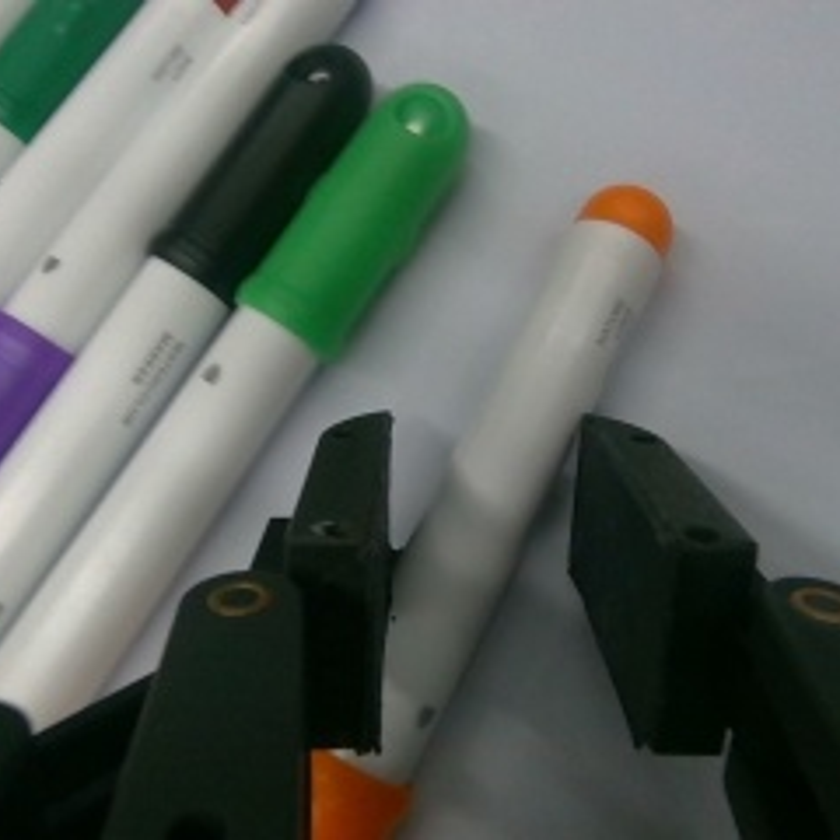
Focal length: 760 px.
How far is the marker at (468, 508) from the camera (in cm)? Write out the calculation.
Actual size ≈ 1.4 cm
Endpoints: (438, 494), (524, 534)
Size in the image = √((524 − 438)² + (534 − 494)²) = 95 px
Depth = focal length × actual size / size in the image = 760 × 1.4 / 95 = 11.2 cm
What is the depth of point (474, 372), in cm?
11.9
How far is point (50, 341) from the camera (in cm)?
11.6
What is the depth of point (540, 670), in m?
0.108
